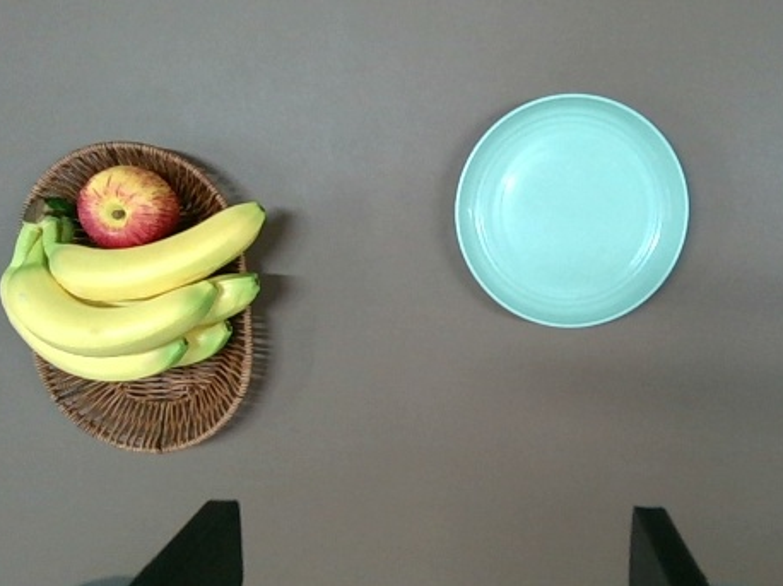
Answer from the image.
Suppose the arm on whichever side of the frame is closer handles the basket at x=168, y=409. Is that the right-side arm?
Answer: no
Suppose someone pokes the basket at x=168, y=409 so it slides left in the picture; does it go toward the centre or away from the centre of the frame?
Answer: away from the centre
